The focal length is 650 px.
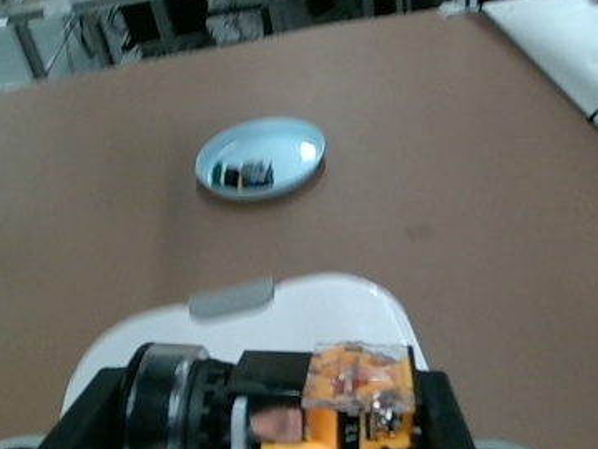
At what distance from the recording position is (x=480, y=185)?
806 mm

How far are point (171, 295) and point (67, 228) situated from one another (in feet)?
0.754

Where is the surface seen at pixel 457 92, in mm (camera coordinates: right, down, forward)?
(252, -210, 998)

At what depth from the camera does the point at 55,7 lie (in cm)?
183.9

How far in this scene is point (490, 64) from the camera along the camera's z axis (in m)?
1.057

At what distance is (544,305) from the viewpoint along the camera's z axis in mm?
640

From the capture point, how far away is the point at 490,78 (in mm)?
1016

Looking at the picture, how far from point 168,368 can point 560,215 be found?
683 millimetres

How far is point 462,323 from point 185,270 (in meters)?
0.326

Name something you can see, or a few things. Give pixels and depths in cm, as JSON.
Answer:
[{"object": "switch", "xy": [343, 428], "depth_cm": 12.9}, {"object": "box lid", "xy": [281, 320], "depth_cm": 47.0}]

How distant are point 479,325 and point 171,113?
67.0 cm

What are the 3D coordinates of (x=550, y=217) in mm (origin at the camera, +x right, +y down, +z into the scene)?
(293, -9, 740)

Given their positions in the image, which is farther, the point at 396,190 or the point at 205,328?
the point at 396,190

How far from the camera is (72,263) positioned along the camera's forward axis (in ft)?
2.681

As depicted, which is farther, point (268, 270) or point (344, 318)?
point (268, 270)

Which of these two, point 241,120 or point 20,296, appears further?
point 241,120

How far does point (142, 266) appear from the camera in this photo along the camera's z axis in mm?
789

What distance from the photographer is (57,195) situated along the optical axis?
948 mm
